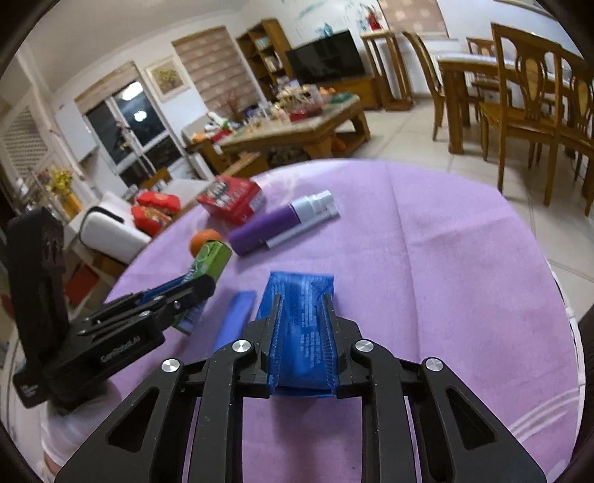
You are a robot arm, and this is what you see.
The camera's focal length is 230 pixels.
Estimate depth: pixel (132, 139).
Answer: Looking through the camera, pixel (132, 139) is about 2500 mm away.
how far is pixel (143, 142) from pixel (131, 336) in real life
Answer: Pixel (131, 336) and pixel (143, 142) sit about 3831 mm from each other.
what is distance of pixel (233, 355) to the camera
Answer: Pixel (233, 355) sits 73 mm from the camera.
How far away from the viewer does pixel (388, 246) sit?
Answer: Looking through the camera, pixel (388, 246) is about 171 mm away.
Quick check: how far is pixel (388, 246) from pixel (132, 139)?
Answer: From pixel (388, 246) to pixel (132, 139) it is 3835 mm.
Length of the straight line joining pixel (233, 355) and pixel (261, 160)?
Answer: The vector from pixel (233, 355) to pixel (261, 160) has a length of 1059 mm.
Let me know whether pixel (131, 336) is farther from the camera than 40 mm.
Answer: yes
